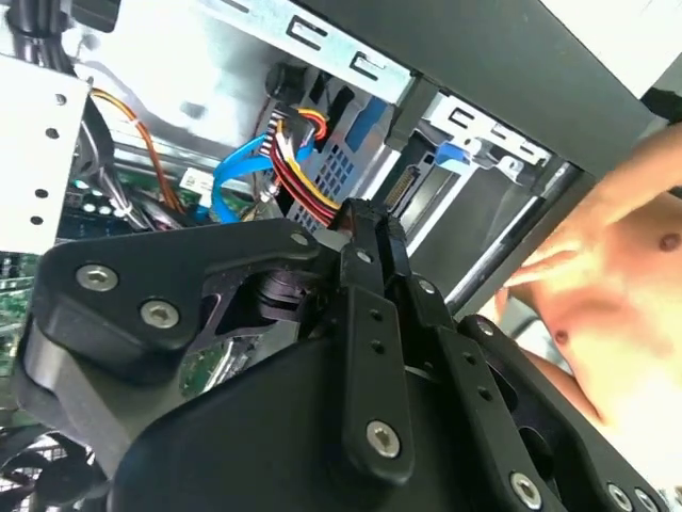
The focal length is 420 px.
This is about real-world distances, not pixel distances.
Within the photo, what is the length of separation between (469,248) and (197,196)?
16.8 centimetres

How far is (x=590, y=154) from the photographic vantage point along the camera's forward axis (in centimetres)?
19.4

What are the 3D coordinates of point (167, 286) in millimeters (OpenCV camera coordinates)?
(-31, 6, 75)

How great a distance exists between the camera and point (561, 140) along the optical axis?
0.590ft

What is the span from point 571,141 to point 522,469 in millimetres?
160

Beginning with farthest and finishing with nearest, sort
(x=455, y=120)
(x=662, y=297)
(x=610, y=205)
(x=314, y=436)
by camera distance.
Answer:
(x=662, y=297) → (x=610, y=205) → (x=455, y=120) → (x=314, y=436)

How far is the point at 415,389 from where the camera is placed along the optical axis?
3.37 inches

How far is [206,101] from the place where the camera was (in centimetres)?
28.2

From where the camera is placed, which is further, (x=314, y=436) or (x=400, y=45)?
(x=400, y=45)

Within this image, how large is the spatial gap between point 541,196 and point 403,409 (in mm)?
177

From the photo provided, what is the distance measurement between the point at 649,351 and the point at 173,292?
0.718 m

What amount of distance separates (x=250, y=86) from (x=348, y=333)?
0.250 meters

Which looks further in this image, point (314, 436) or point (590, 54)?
point (590, 54)

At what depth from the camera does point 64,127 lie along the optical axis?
0.113 metres

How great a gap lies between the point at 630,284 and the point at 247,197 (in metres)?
0.600

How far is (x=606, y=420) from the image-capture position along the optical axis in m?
0.655

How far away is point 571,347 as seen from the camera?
26.68 inches

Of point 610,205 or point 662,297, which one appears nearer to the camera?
point 610,205

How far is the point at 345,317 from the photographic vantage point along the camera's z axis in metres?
0.087

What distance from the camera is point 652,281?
60.8 centimetres

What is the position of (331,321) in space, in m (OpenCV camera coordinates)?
(-0.001, 0.015, 0.092)

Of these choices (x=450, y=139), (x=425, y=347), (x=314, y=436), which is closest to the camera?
(x=314, y=436)

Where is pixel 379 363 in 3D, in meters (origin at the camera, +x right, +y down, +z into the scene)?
(0.008, 0.020, 0.077)
